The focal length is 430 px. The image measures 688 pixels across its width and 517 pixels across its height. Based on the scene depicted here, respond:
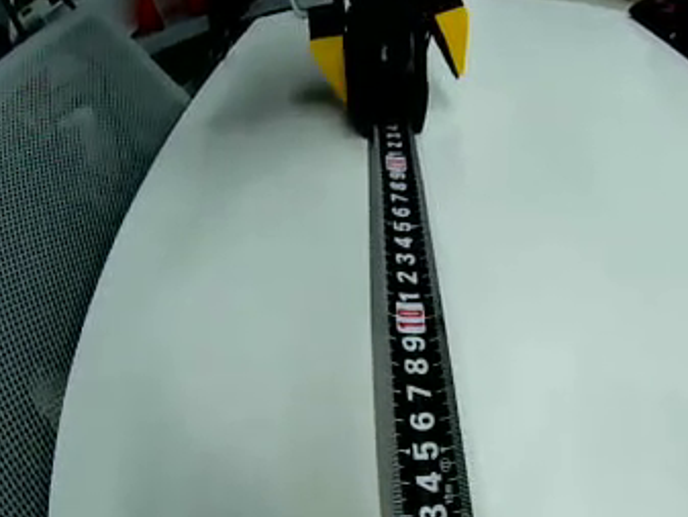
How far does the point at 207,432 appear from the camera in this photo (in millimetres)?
154

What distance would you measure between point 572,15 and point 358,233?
1.517ft

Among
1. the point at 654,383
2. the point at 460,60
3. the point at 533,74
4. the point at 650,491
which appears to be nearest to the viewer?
the point at 650,491

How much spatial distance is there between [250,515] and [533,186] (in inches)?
7.84

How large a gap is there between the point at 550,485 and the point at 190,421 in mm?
138

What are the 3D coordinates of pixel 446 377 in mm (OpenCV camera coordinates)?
(35, 41, 143)

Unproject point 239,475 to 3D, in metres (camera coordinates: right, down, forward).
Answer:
(-0.041, 0.075, 0.140)

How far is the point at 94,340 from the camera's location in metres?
0.201

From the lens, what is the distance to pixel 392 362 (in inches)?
5.90

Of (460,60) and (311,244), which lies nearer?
(311,244)

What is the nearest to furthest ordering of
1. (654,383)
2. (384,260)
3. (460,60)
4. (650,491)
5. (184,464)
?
(650,491), (654,383), (184,464), (384,260), (460,60)

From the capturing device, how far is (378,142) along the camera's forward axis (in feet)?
0.810

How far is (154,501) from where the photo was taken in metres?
0.140

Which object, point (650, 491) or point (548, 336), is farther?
point (548, 336)

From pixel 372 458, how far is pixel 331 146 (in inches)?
7.48

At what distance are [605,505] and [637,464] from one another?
2.0 centimetres

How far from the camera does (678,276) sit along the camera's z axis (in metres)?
0.154

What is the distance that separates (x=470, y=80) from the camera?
30.5 cm

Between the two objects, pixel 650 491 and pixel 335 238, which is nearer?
pixel 650 491

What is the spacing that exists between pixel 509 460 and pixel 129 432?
0.156 metres

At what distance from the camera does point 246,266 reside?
0.208 meters

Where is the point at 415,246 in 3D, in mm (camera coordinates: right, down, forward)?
(31, -6, 188)

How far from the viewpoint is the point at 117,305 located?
0.697ft
